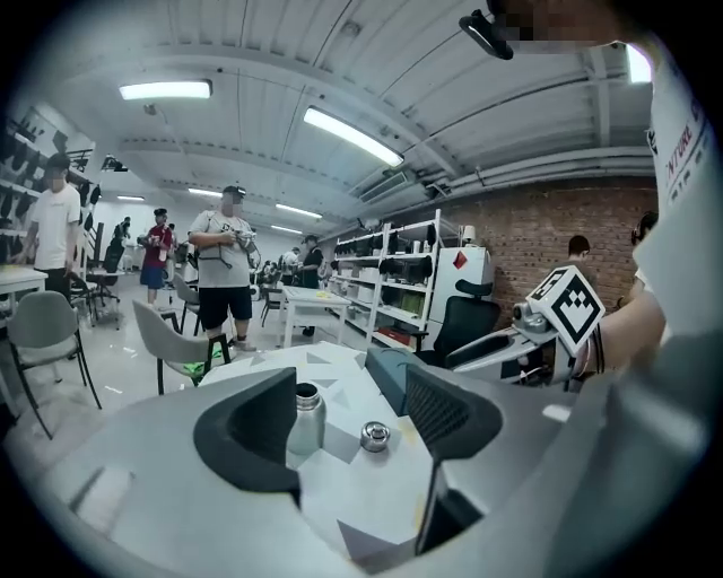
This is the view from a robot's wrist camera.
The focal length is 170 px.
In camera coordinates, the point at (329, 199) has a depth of 400 cm.
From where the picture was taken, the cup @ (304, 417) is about 20 cm away.
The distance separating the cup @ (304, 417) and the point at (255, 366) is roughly 32 cm.
